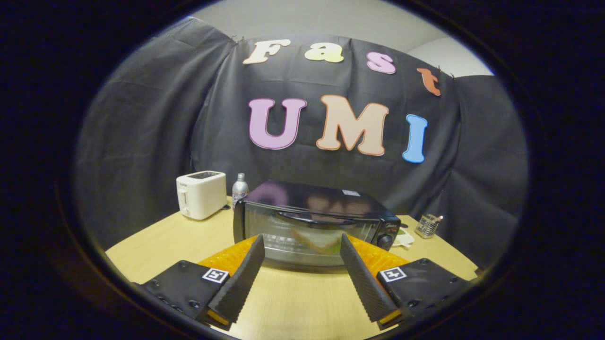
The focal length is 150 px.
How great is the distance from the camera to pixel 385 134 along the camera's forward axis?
0.70m

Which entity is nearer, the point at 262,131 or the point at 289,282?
the point at 289,282

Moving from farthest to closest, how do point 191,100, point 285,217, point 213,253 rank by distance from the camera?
1. point 191,100
2. point 213,253
3. point 285,217

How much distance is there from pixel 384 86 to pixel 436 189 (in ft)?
2.64

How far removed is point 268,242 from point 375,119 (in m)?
0.77

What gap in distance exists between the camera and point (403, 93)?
653mm

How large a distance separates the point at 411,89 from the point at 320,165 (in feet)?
2.69

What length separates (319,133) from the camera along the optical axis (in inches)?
28.12

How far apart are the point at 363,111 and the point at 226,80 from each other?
82.6 centimetres

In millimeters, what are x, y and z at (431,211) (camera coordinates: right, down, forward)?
(860, 277, 779)

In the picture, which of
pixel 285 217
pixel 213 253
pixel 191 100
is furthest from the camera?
pixel 191 100

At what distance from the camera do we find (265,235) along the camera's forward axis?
0.26m

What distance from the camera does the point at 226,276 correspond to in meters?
0.06

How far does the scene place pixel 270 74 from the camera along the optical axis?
2.202ft

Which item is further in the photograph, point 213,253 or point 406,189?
point 406,189

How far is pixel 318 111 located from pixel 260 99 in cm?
31.8

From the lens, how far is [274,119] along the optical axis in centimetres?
71.5

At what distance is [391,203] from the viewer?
756mm

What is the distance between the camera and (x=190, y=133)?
2.317 ft

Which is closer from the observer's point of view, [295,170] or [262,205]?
[262,205]

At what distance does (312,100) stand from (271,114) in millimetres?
222

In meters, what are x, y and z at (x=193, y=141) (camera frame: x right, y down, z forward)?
(-0.681, -0.241, 0.733)

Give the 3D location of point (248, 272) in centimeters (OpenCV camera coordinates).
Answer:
(-4.1, 7.9, 8.4)
